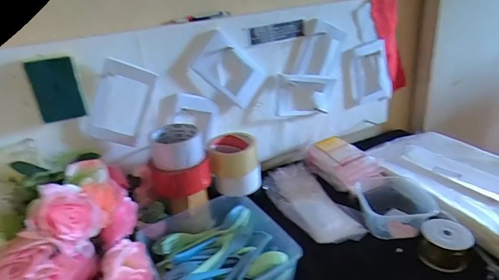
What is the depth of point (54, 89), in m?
0.530
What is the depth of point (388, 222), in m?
0.595
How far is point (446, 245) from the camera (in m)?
0.517
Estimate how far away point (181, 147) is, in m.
0.578
